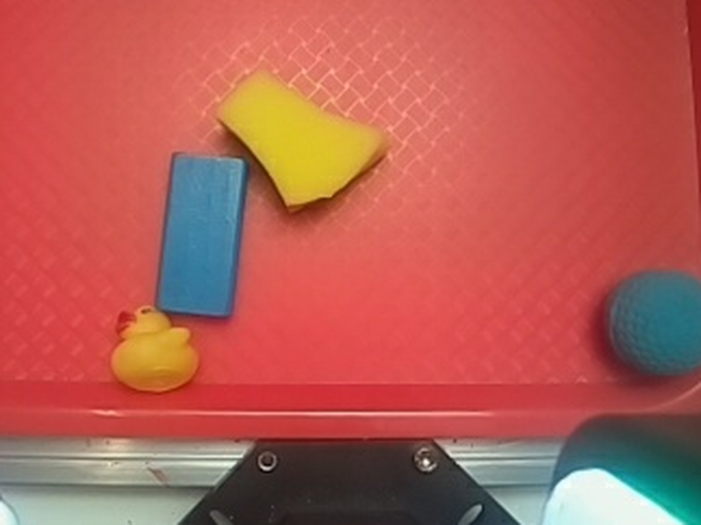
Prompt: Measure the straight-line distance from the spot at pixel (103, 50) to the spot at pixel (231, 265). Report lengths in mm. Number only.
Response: 110

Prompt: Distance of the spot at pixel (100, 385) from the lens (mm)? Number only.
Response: 288

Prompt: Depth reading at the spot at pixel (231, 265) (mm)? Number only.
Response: 286

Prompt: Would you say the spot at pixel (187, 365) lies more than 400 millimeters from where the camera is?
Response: no

